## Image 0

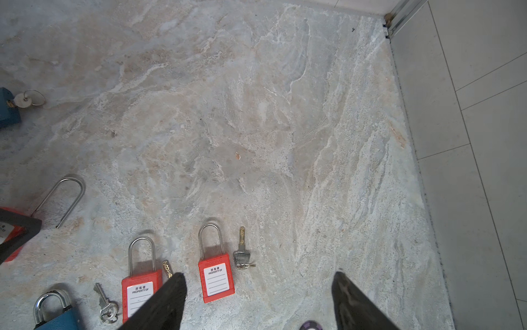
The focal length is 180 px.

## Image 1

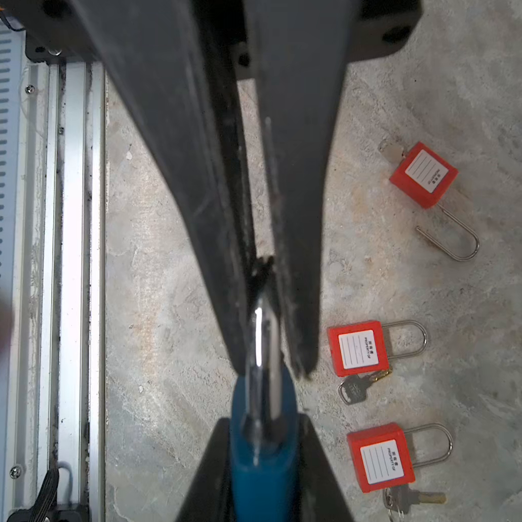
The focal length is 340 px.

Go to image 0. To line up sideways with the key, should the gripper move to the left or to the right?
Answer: Left.
